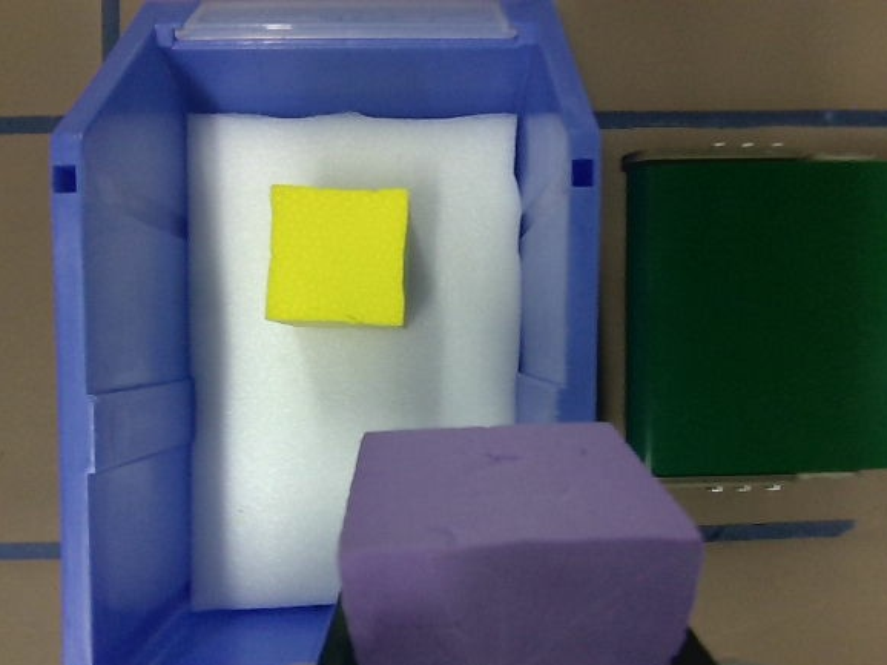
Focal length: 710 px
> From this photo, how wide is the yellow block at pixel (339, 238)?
57 mm
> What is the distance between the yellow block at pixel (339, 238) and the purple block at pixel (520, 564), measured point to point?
222 mm
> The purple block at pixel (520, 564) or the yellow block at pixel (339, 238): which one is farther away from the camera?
the yellow block
